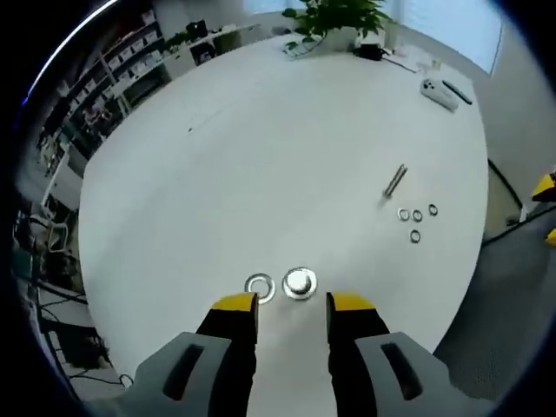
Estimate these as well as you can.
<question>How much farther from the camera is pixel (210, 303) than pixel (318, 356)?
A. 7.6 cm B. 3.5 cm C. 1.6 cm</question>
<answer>B. 3.5 cm</answer>
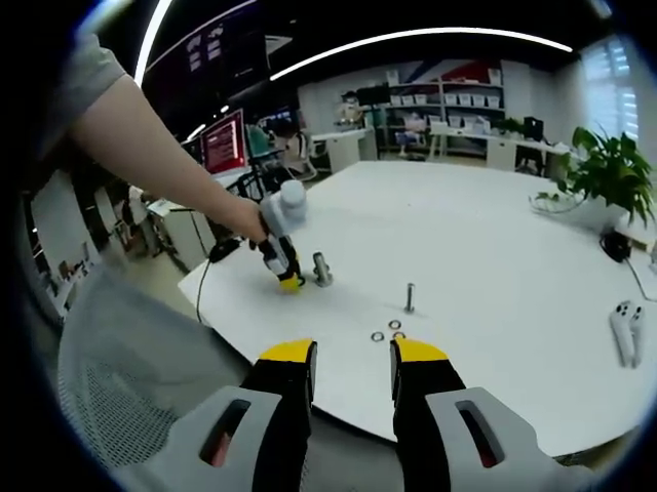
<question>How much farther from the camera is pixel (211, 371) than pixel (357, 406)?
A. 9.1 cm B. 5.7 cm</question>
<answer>B. 5.7 cm</answer>
